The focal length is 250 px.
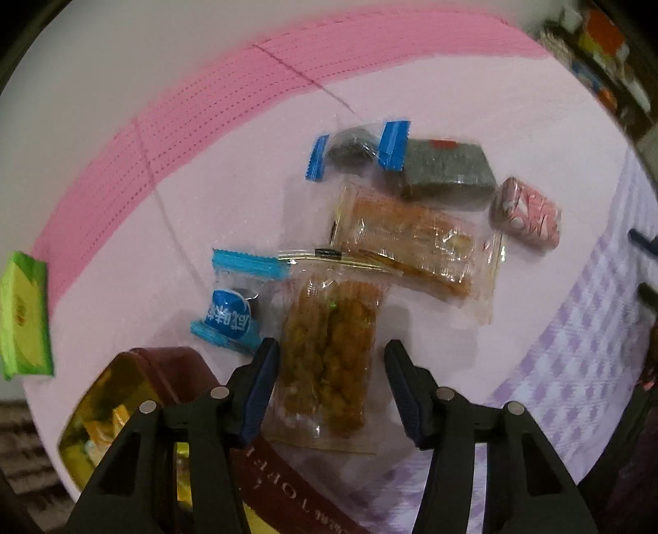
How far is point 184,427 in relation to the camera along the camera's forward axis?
6.1 centimetres

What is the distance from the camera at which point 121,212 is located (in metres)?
0.149

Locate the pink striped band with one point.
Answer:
(205,110)

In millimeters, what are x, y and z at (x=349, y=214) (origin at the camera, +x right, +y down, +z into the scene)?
(10, -32, 123)

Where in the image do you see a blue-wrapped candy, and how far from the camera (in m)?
(230, 311), 0.104 m

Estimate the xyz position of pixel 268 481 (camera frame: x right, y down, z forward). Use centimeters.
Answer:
(-2.8, 9.3, 8.6)

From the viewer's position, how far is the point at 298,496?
3.56 inches

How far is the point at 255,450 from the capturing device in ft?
0.322

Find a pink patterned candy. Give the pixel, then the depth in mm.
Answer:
[528, 214], 109 mm

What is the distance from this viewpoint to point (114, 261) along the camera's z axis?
0.140 meters

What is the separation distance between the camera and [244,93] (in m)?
0.163

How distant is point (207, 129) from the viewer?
15.7 cm

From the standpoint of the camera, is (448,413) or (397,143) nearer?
(448,413)

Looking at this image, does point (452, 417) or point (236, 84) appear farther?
point (236, 84)

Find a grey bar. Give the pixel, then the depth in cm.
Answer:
(446,168), 11.3 cm

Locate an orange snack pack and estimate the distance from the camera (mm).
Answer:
[415, 250], 113 mm

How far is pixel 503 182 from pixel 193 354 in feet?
0.694

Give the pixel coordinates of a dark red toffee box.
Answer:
[177,373]

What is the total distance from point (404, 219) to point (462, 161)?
5.0cm

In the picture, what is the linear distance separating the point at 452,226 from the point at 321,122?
0.366ft

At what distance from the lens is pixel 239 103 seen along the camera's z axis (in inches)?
6.35

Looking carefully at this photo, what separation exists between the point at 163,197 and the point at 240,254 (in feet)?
0.306

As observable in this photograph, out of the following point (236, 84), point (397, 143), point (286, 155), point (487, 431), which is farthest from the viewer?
point (236, 84)
